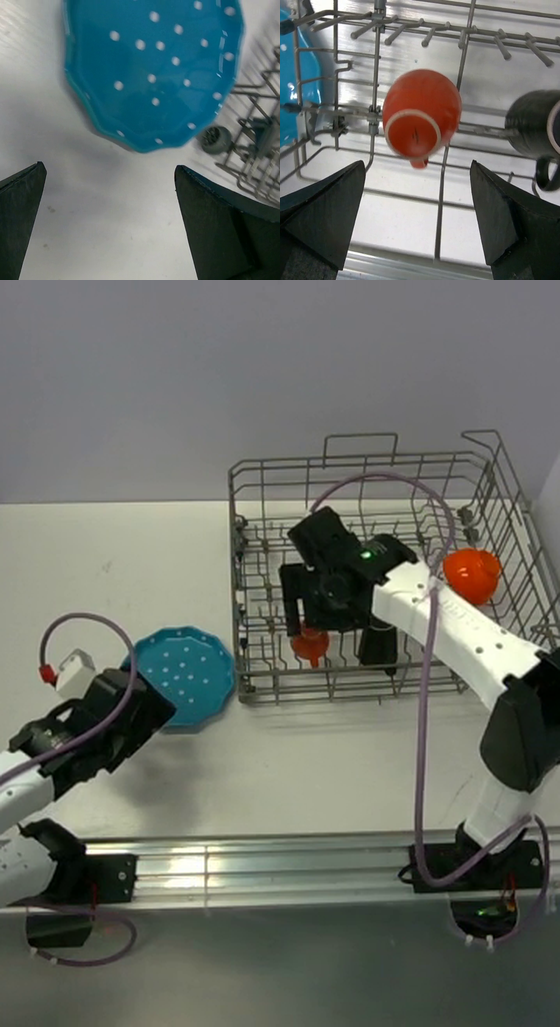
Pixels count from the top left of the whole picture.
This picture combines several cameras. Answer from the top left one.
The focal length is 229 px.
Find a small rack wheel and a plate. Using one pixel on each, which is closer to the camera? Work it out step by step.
Small rack wheel: at (216, 140), depth ≈ 25.5 cm
Plate: at (154, 70), depth ≈ 22.0 cm
Comparison: 22.0 < 25.5
Answer: plate
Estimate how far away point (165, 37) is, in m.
0.216
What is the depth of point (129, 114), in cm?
21.9
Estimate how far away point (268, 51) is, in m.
0.305
